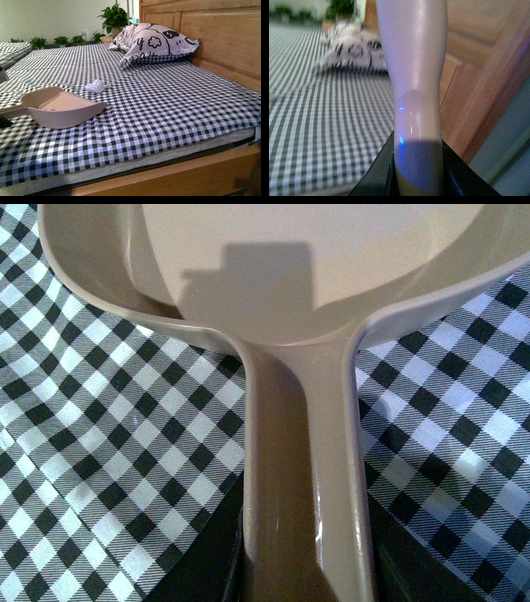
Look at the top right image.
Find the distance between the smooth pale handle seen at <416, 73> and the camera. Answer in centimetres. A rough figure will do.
8 centimetres.
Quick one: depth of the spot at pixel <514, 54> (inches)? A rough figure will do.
13 inches.
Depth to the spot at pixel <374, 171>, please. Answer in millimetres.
65 millimetres.
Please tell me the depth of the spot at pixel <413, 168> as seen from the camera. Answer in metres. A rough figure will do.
0.07 metres.
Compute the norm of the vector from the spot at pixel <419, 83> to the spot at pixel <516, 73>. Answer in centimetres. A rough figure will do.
38 centimetres.
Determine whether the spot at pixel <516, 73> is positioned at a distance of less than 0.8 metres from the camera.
Yes.
